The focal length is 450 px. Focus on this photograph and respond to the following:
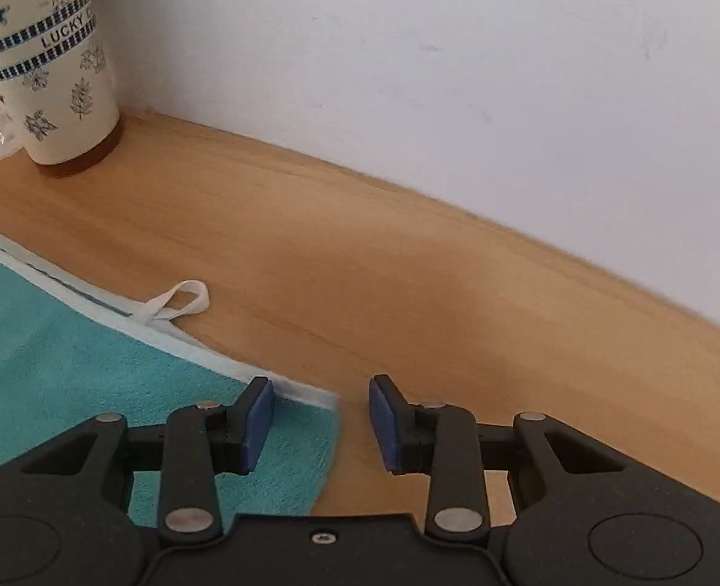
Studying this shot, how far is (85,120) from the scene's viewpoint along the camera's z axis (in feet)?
0.757

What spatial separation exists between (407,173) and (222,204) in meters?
0.106

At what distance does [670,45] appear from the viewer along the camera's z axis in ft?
0.410

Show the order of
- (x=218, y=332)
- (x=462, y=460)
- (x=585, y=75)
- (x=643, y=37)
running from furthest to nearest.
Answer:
(x=218, y=332)
(x=585, y=75)
(x=643, y=37)
(x=462, y=460)

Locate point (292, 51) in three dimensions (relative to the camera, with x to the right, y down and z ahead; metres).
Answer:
(-0.032, -0.120, 0.203)

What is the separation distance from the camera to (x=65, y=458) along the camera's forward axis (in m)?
0.069

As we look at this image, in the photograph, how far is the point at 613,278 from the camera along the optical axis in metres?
0.234

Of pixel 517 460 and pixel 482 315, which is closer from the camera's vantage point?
pixel 517 460

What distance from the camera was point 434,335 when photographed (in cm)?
21.4

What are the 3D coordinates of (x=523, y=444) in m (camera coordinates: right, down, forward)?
(0.033, 0.030, 0.084)

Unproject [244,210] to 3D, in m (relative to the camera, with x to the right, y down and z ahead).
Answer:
(-0.064, -0.046, 0.246)

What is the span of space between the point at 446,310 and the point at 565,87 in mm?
119

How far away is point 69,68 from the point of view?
0.194 metres

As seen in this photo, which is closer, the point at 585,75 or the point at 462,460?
the point at 462,460

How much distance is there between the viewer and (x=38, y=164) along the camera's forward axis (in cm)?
24.2

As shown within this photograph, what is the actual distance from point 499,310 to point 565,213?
6.2 centimetres

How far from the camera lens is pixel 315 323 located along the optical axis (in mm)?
214

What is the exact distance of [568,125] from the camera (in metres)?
0.178

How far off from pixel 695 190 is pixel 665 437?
0.121m

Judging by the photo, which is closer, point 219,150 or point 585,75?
point 585,75

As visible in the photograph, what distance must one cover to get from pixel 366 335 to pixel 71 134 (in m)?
0.215

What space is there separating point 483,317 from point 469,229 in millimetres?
52

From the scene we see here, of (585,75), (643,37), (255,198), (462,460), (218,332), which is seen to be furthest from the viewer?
(255,198)
